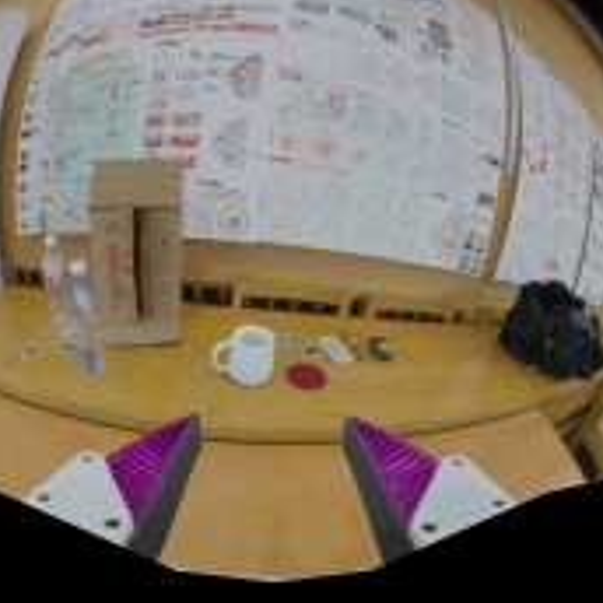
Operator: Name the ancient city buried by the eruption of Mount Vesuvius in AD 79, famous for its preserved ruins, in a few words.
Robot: Pompeii
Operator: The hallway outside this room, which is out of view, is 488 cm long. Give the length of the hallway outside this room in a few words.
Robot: 488 cm
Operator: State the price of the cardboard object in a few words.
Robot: Can't tell from the photo.
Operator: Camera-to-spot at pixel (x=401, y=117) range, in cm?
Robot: 74.3
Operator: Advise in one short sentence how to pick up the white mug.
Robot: Grip it gently by the handle and keep it upright.
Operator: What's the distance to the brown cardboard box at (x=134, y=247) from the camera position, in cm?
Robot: 65.2
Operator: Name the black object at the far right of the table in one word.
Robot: Bag
